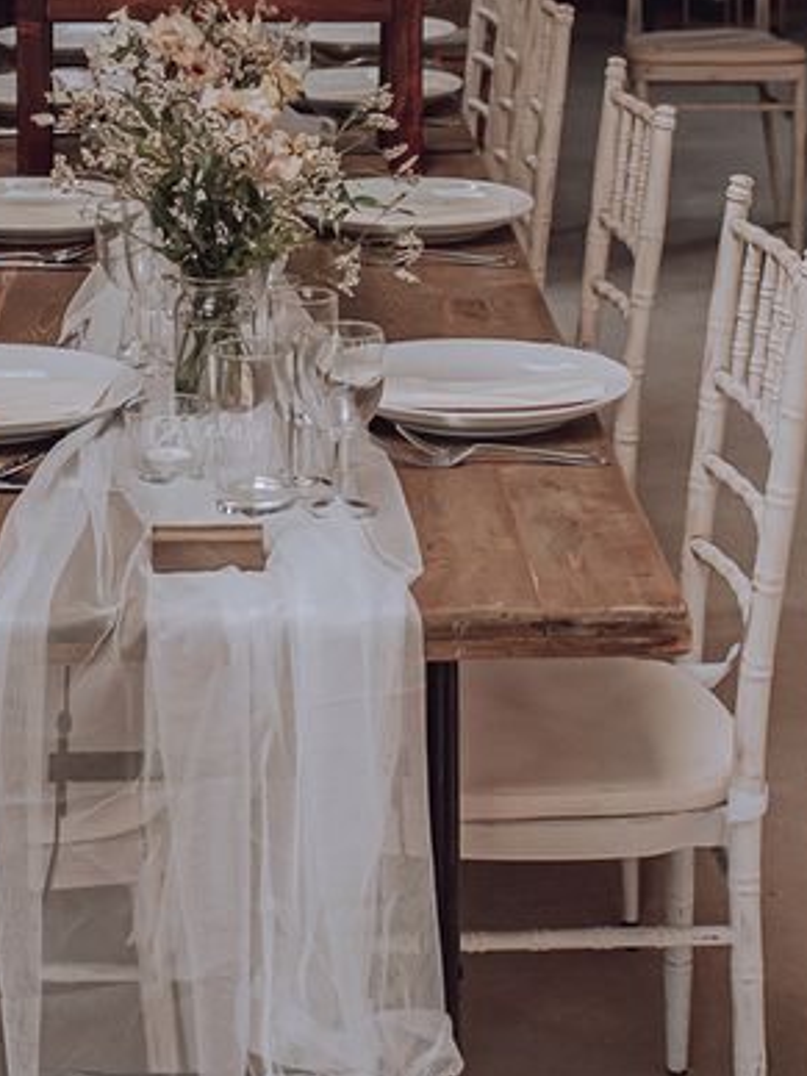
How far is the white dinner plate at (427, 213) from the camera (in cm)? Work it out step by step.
Opposite edges: (348, 197), (533, 211)
Real span ≈ 25.3 cm
Span in the image = √((533 − 348)² + (211 − 197)²) = 186 px
Focal length ≈ 2940 px
Distance = focal length × real span ÷ span in the image = 2940 × 25.3 ÷ 186 = 399.9 cm
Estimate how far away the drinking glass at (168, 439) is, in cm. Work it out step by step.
Opposite edges: (168, 394), (168, 483)
Real span ≈ 8.5 cm
Span in the image = 483 − 394 = 89 px
Distance = focal length × real span ÷ span in the image = 2940 × 8.5 ÷ 89 = 280.8 cm
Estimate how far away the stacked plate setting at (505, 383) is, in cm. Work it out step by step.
Opposite edges: (381, 377), (632, 388)
Real span ≈ 26.4 cm
Span in the image = √((632 − 381)² + (388 − 377)²) = 251 px
Distance = focal length × real span ÷ span in the image = 2940 × 26.4 ÷ 251 = 309.2 cm
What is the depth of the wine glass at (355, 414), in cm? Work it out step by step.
Opposite edges: (355, 321), (346, 504)
Real span ≈ 17.0 cm
Span in the image = √((355 − 346)² + (504 − 321)²) = 183 px
Distance = focal length × real span ÷ span in the image = 2940 × 17.0 ÷ 183 = 273.1 cm
